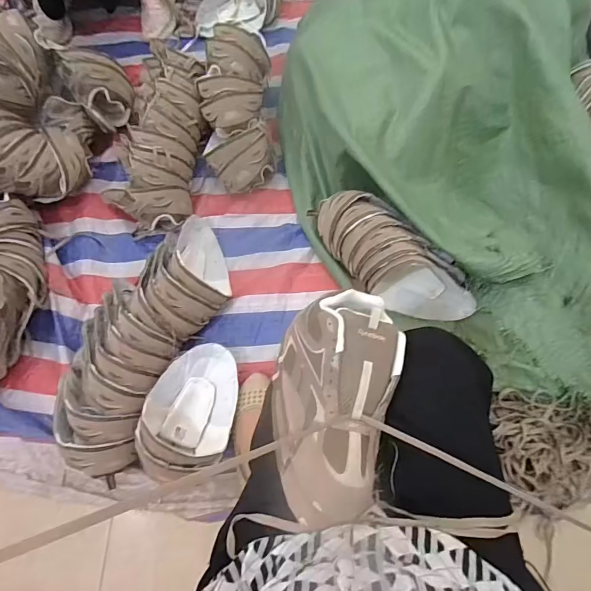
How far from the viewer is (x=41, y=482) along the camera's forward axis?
0.767 metres

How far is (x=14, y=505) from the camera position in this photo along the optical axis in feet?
2.574

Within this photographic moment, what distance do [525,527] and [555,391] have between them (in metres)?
0.273

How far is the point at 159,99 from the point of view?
90.2cm

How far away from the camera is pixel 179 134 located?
0.913 metres

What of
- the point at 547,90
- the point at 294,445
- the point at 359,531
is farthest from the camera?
the point at 547,90

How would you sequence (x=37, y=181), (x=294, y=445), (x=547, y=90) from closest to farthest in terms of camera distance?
(x=294, y=445), (x=547, y=90), (x=37, y=181)

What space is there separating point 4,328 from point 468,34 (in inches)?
44.82

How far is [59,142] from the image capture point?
893 mm

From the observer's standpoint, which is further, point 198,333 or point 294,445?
point 198,333

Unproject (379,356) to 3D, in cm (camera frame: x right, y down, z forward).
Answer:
(9.3, 6.7, 41.4)

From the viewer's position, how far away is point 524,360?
0.720m

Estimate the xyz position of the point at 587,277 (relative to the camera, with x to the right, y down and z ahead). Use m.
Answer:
(0.565, -0.036, 0.729)

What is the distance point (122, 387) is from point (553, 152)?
3.147 feet

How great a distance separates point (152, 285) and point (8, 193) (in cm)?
45.7

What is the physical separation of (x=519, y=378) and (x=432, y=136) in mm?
526

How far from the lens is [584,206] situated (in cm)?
72.9

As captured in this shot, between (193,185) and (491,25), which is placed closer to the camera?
(491,25)

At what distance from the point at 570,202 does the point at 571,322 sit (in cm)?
24.0

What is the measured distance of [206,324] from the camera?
0.875 m

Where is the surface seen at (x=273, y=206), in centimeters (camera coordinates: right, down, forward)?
(-5.7, -23.0, 97.8)

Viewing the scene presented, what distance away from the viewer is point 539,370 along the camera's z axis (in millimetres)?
701

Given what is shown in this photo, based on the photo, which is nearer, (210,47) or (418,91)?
(418,91)
